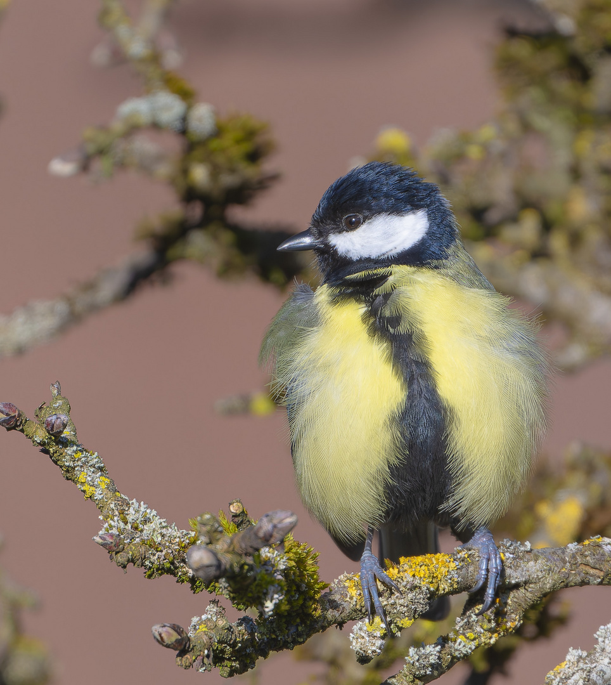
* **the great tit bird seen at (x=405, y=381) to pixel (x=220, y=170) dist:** 8.0 centimetres
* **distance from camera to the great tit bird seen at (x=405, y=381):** 17.9 centimetres
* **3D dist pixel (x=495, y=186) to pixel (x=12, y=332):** 13.6 centimetres
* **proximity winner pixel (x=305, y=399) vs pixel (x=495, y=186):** pixel (x=305, y=399)
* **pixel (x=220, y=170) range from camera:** 22.7 centimetres
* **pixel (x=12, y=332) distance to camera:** 20.7 centimetres
